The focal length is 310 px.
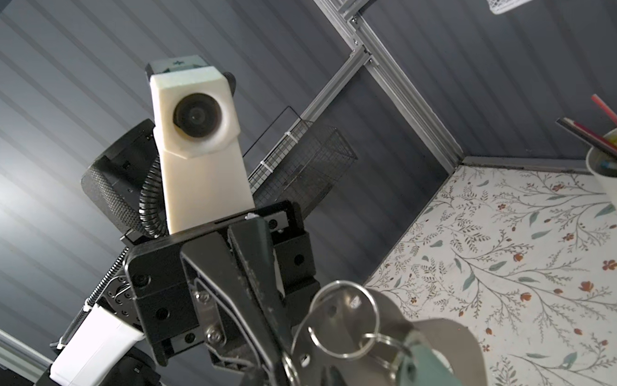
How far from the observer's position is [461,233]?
0.68 meters

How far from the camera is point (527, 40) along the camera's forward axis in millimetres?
515

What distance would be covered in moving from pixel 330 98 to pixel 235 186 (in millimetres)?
641

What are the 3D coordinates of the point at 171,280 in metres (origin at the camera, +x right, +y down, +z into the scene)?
(-0.068, 0.040, 0.150)

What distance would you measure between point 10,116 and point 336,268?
78.7 cm

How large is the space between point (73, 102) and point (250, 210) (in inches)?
26.04

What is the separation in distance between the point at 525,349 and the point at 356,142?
1.714ft

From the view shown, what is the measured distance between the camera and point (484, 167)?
0.76 m

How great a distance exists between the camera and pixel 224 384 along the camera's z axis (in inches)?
31.35

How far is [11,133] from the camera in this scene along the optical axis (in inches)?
23.69

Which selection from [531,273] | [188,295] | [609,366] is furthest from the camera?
[531,273]

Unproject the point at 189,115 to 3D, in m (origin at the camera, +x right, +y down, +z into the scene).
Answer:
(-0.053, -0.032, 0.138)

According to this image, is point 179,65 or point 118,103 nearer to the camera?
point 179,65

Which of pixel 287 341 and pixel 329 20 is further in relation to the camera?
pixel 329 20

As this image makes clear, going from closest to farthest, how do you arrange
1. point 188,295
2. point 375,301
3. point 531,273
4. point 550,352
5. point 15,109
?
point 375,301, point 188,295, point 550,352, point 531,273, point 15,109

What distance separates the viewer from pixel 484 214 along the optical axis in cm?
67.2

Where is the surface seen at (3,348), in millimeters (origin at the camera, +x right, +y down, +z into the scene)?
(-657, 315, 627)

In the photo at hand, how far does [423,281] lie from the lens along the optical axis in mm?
670

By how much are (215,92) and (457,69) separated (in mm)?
660

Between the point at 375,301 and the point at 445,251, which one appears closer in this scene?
the point at 375,301

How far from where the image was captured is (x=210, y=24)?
683 millimetres

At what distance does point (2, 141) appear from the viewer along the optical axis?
599 mm

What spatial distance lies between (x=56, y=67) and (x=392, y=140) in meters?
0.77
